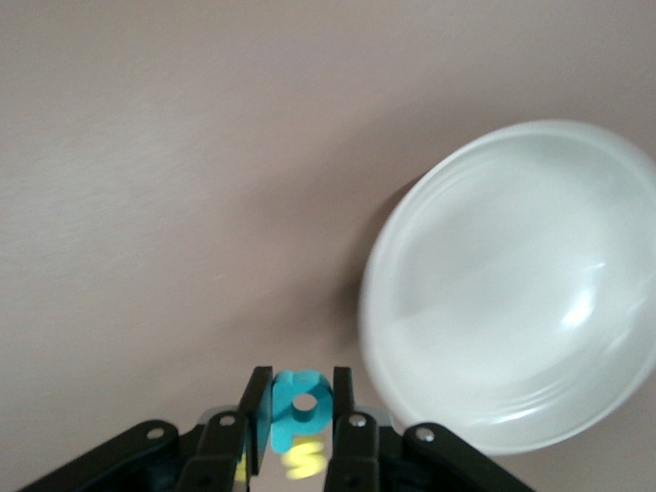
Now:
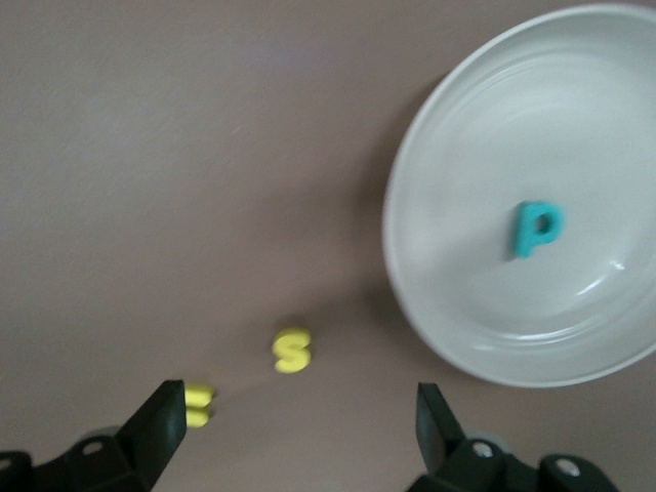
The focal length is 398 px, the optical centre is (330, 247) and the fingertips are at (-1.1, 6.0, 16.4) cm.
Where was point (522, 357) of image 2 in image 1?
[511, 422]
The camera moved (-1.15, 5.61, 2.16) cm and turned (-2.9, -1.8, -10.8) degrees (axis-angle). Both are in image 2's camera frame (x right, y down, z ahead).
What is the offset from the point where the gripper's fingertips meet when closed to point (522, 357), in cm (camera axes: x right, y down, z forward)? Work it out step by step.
In image 1: (511, 422)
Lens distortion: small
Corrected for the turn = (511, 422) rotated by (2.9, 1.8, 10.8) degrees = (488, 432)
Shift in y = 432 - 357 = 75 px
Pixels from centre = 432 - 247 = 185 px
Depth = (focal length * move down - pixels from centre * move ahead) / shift = (398 * 5.61 - 185 * 2.16) / 75 = (2232.78 - 399.6) / 75 = 1833.18 / 75 = 24.4 cm
Right of the camera = (x - centre x) * depth / focal length = (522 - 330) * 24.4 / 398 = 11.8 cm
Down from the camera = (y - centre y) * depth / focal length = (357 - 247) * 24.4 / 398 = 6.7 cm
From the fingertips = (right, down, depth) - fingertips = (11.8, 6.7, 24.4) - (-1.1, 6.0, 16.4) = (12.9, 0.7, 8.0) cm
Between the fingers? no
